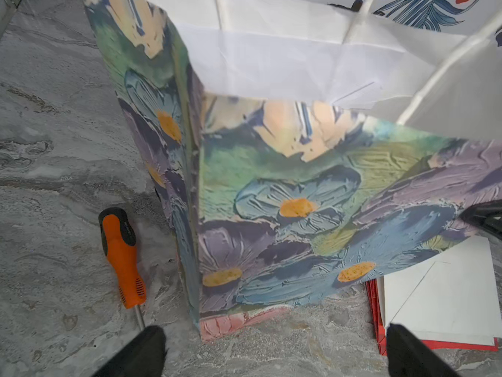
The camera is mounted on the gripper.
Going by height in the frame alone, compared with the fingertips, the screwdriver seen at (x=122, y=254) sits higher.
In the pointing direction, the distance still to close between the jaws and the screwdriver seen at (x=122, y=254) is 15.6 cm.
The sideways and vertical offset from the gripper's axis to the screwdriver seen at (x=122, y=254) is 16.9 cm to the left and 8.7 cm down.
